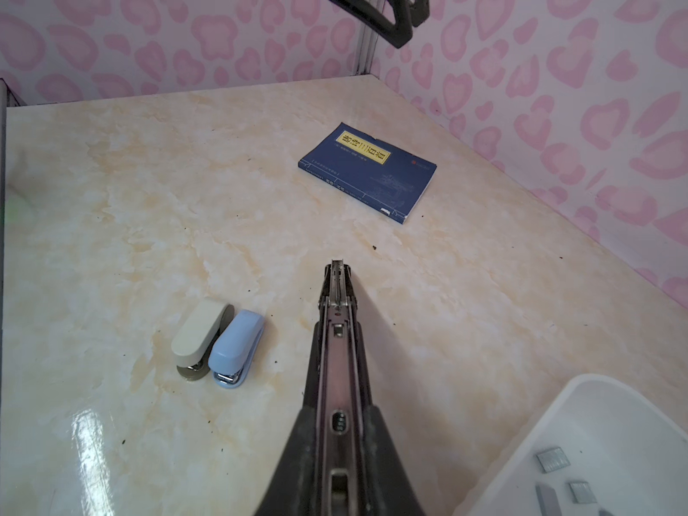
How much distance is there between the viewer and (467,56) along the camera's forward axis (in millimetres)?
579

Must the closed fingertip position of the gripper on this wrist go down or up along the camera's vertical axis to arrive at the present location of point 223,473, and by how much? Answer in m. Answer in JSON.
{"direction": "down", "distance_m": 0.099}

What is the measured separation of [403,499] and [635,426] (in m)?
0.30

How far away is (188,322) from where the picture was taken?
236 mm

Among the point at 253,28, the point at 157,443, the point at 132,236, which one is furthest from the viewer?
the point at 253,28

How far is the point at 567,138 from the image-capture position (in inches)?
19.25

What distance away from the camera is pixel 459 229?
1.405ft

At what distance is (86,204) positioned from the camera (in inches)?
13.25

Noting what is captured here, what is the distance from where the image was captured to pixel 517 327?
13.33 inches

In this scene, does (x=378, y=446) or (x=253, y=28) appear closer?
(x=378, y=446)

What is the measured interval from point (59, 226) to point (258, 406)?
29.3cm

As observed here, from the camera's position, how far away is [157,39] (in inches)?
20.97

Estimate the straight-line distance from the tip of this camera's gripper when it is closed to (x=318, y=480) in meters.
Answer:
0.03

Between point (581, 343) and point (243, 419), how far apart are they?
374 mm

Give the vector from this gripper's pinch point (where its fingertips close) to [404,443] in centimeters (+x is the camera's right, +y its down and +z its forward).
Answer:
(5.4, 9.6, 15.1)

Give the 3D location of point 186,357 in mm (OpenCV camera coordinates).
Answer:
(-120, 71, 217)

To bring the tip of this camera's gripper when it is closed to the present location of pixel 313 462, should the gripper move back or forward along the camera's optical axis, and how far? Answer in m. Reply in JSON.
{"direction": "back", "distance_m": 0.027}

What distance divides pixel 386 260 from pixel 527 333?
177 millimetres

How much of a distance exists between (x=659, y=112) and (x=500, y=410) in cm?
44.1

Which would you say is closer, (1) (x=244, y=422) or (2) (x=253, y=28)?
(1) (x=244, y=422)

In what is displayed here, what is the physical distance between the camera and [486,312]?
0.34 metres

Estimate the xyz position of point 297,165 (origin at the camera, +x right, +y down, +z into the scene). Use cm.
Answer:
(-7.3, -13.6, 45.5)

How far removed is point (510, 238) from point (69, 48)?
0.78 meters

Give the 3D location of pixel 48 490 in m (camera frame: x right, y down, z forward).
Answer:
(-0.199, 0.146, 0.189)

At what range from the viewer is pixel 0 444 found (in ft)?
0.65

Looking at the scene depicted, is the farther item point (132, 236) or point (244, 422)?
point (132, 236)

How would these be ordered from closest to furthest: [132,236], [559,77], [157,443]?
[157,443], [132,236], [559,77]
